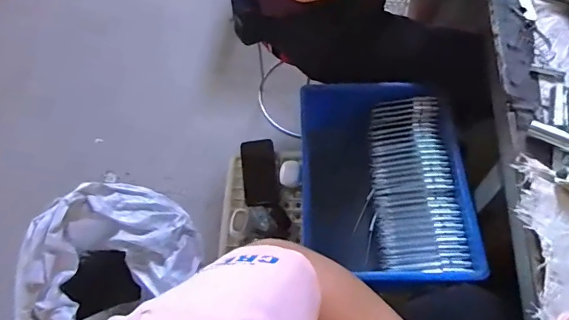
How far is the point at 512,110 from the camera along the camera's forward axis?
651 mm

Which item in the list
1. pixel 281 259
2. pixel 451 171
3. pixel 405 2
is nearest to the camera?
pixel 281 259

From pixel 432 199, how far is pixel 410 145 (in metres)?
0.12

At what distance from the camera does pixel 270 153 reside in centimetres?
99.1

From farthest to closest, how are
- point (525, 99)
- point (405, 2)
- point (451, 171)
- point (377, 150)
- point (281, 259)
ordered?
point (405, 2) → point (377, 150) → point (451, 171) → point (525, 99) → point (281, 259)

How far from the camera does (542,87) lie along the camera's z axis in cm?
65.5

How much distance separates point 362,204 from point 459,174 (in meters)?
0.21

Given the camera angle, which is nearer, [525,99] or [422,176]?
[525,99]

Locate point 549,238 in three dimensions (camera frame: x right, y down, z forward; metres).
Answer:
(0.325, 0.097, 0.537)

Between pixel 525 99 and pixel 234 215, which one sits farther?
pixel 234 215

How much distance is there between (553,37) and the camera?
717 millimetres

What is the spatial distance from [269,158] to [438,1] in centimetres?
78.3

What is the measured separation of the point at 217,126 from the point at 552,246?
43.31 inches

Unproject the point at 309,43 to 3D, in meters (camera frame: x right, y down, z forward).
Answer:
(0.057, -0.268, 1.009)

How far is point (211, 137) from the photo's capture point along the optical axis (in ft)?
4.79

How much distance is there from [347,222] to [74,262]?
1.759ft

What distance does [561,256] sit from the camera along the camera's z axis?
0.53m

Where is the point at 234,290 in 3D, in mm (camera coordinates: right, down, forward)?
(-32, 84, 282)

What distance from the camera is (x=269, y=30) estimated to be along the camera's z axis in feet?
3.29

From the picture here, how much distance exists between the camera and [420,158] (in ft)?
2.75

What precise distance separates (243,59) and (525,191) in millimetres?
1015

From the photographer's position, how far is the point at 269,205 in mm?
930

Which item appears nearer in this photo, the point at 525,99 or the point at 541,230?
the point at 541,230
